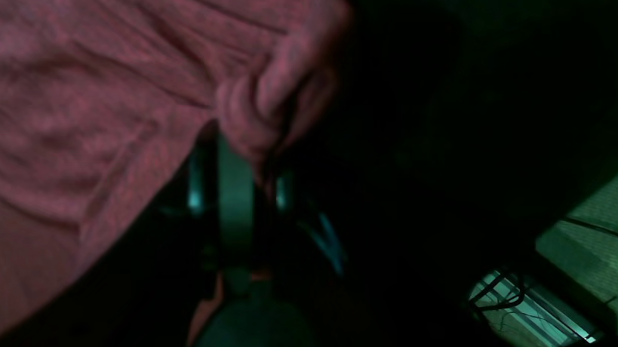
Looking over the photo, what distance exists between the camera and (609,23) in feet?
0.266

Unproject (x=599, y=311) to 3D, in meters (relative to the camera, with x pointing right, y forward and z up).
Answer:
(0.498, 0.783, -0.242)

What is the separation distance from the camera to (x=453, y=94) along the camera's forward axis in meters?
0.097

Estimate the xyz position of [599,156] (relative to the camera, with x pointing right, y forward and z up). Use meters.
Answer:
(0.057, 0.090, 0.003)

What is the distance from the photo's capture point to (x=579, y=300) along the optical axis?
794mm

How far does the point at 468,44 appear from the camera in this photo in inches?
3.62

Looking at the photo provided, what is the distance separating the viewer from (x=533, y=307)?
77.8cm

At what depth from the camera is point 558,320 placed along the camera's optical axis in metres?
0.765

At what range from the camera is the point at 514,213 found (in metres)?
0.100

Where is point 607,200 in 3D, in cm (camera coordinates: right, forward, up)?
(48.2, 74.7, -4.5)

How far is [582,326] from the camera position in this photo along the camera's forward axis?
0.756 metres

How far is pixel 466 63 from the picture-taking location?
0.093 meters
